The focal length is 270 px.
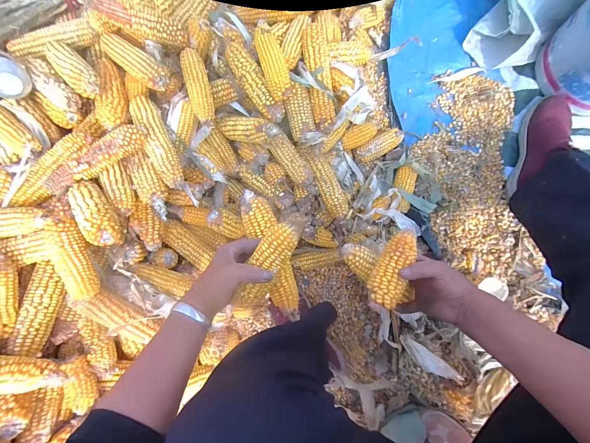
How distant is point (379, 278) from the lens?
0.391 m

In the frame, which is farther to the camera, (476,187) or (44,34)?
(476,187)

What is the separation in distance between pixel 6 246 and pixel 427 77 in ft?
3.027

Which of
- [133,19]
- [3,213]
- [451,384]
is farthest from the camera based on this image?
[451,384]

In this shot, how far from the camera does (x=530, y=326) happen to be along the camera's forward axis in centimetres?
30.4

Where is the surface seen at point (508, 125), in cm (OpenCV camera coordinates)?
(51.9, -23.4, 65.5)

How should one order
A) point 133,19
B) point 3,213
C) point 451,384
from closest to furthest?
1. point 3,213
2. point 133,19
3. point 451,384

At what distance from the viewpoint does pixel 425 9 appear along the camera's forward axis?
661mm

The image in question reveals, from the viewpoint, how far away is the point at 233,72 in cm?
53.1

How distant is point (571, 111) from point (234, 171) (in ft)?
2.503

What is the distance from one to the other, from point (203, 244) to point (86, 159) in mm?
247

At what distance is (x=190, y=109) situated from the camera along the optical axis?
52.9 centimetres

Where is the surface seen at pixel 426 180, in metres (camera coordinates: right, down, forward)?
(0.318, -0.098, 0.651)

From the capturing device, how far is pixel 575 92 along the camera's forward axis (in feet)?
1.879

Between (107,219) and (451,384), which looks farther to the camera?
(451,384)

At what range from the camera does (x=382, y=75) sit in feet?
2.268

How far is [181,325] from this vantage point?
0.329 m

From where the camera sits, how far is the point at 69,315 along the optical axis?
17.94 inches

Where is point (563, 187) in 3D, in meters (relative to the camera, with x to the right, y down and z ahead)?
(0.461, -0.059, 0.462)

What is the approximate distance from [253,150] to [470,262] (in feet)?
1.859

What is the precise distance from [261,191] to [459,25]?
2.095ft

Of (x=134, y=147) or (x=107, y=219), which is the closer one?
(x=107, y=219)

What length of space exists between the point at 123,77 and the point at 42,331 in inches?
18.47
